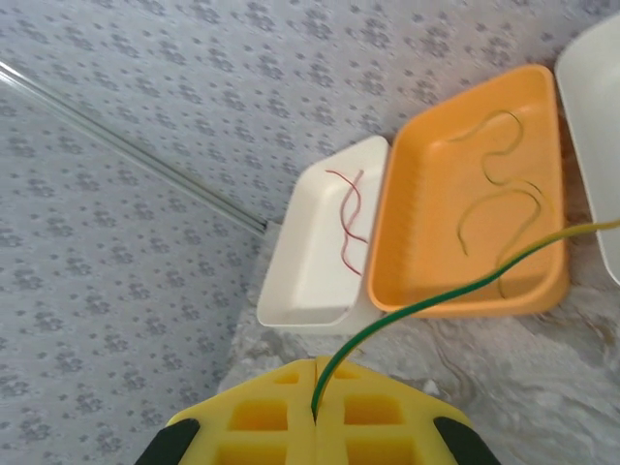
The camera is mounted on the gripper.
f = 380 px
Under 0.3 meters from the camera, point 294,281?
(A) Yes (B) No
-> (B) No
How do point 535,128 and point 546,97 compare, which is closer to the camera?
(A) point 546,97 (B) point 535,128
-> (A) point 546,97
From the camera, how far is point 474,211?
(A) 0.545 meters (B) 0.377 meters (C) 0.261 meters (D) 0.789 meters
-> (A) 0.545 meters
